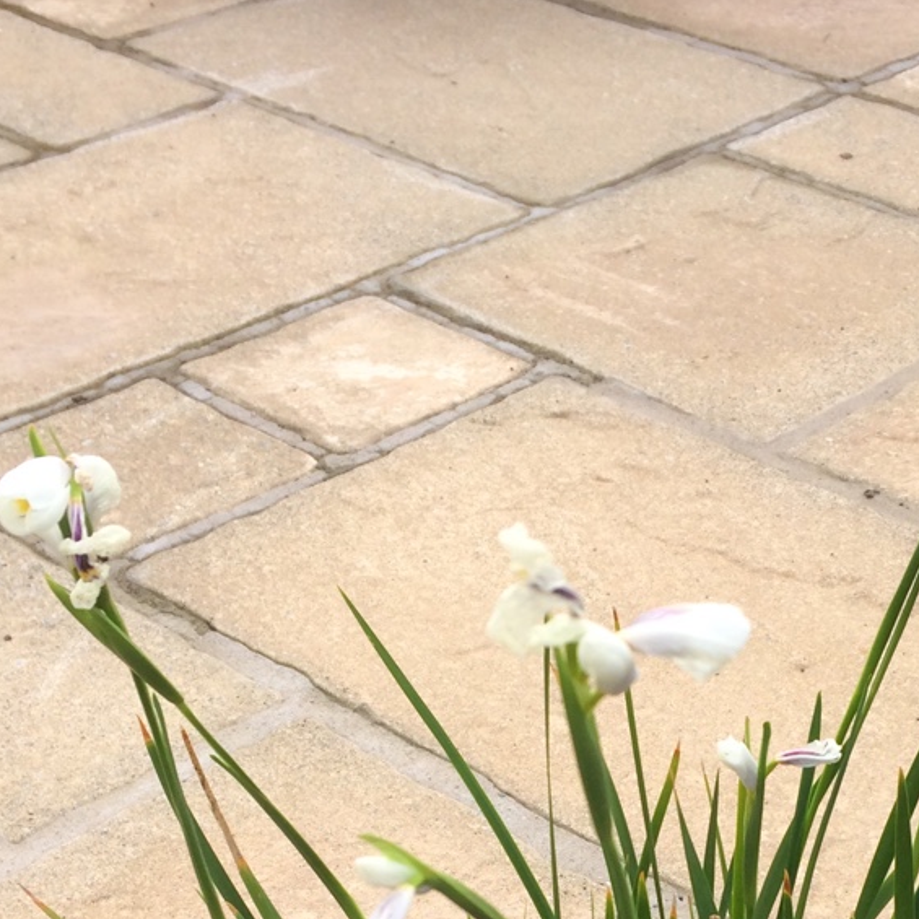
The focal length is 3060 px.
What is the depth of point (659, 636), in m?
0.994
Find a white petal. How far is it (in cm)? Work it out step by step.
Location: (690, 635)
Edges: (620, 635), (750, 633)
Apparent size = √((750 − 620)² + (635 − 633)²) = 130 px
Physical size ≈ 4.2 cm
Distance = focal length × physical size ÷ apparent size = 3060 × 4.2 ÷ 130 = 98.9 cm
